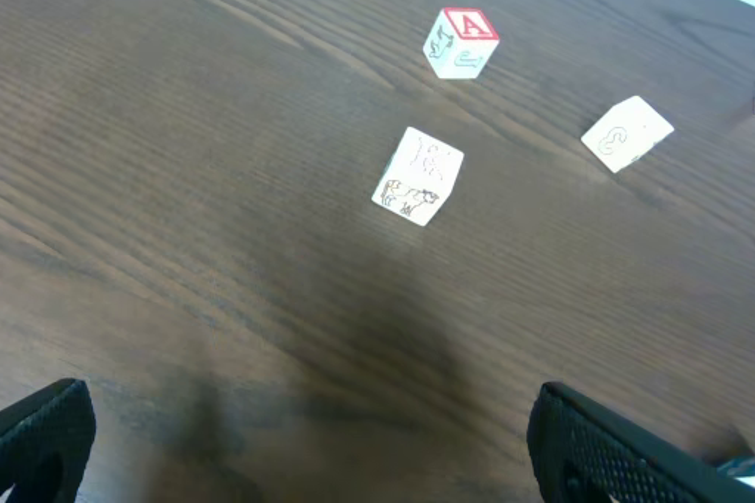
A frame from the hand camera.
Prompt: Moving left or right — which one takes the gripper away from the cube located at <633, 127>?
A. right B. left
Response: B

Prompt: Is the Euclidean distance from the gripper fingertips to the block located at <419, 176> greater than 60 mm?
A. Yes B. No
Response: A

